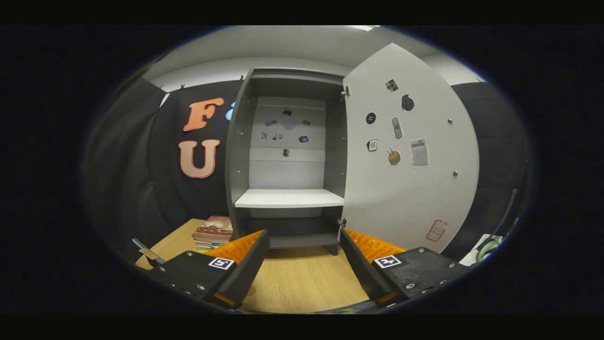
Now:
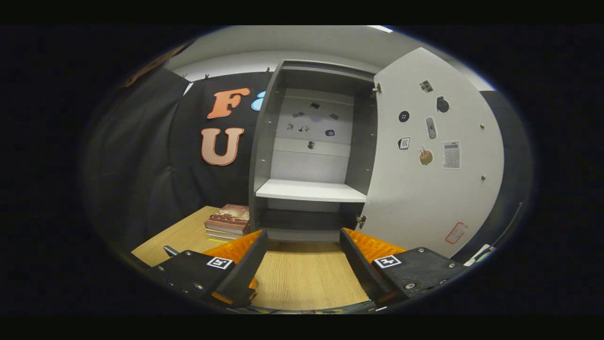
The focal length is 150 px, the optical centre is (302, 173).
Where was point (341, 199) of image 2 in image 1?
[321, 204]
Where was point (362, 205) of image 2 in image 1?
[341, 208]
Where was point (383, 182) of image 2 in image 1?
[357, 184]
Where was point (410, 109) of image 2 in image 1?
[376, 110]
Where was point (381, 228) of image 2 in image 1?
[360, 229]
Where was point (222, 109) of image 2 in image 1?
[197, 120]
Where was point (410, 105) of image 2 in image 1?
[376, 105]
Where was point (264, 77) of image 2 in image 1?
[237, 86]
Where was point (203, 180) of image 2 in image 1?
[185, 193]
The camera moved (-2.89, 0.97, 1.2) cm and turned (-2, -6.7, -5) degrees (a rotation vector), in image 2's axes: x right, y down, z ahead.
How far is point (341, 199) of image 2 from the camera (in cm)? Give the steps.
In image 1: (321, 204)
Lens distortion: small
Without the rotation = (321, 204) rotated by (2, 6.7, 5) degrees = (336, 201)
Disparity in x = 336 - 341 = -5 px, too small to triangulate
Estimated depth ≈ 50.8 cm
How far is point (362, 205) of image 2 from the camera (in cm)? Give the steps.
In image 1: (341, 208)
Lens distortion: too large to triangulate
Estimated depth ≈ 53.8 cm
